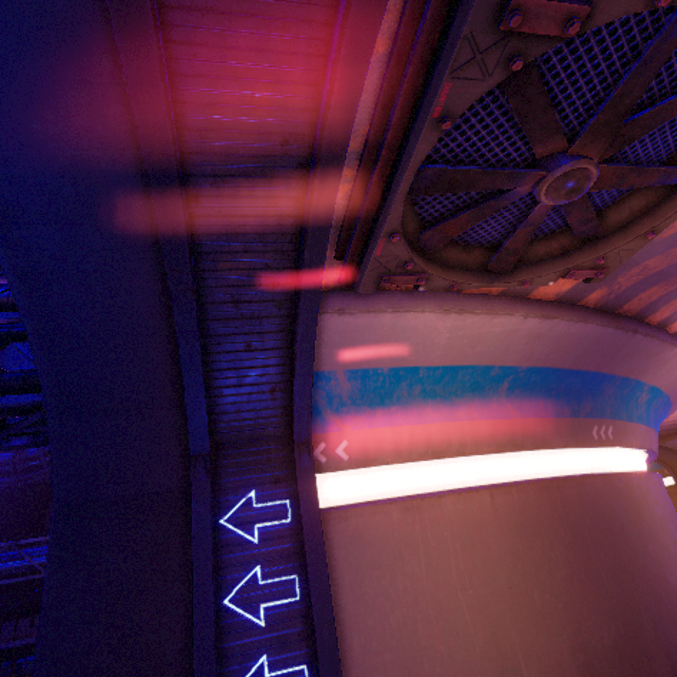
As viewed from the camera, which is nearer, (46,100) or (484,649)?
(46,100)

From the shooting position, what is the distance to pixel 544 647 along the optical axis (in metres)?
10.6

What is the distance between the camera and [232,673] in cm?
834

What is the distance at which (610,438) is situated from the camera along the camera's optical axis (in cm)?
1516

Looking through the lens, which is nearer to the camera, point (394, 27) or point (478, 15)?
point (478, 15)

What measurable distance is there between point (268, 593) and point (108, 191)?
7.67 m

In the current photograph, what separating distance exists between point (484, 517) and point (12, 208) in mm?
11578

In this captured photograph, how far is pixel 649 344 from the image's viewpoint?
45.9 ft

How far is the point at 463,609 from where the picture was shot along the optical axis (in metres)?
10.3

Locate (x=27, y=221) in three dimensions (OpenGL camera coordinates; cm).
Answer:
(-466, 178, -689)

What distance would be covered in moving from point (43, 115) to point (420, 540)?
10.6 meters

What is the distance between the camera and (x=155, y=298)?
8308 mm

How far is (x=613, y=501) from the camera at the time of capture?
46.9 feet

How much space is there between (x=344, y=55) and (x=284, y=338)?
5398 mm

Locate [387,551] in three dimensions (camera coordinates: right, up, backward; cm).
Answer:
(109, -472, -1037)

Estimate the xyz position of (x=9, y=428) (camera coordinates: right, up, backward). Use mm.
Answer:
(-7878, -2137, -11192)

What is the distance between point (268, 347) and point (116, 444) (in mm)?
3607

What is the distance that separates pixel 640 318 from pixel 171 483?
13662 mm

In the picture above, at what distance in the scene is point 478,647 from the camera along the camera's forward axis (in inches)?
396

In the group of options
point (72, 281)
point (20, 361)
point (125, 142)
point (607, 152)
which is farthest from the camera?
point (20, 361)

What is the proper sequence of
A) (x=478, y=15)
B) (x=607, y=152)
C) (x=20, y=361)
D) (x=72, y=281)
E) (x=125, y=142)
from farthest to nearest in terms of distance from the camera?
1. (x=20, y=361)
2. (x=72, y=281)
3. (x=607, y=152)
4. (x=125, y=142)
5. (x=478, y=15)

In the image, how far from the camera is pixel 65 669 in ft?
26.3

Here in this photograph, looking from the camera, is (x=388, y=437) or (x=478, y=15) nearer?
(x=478, y=15)
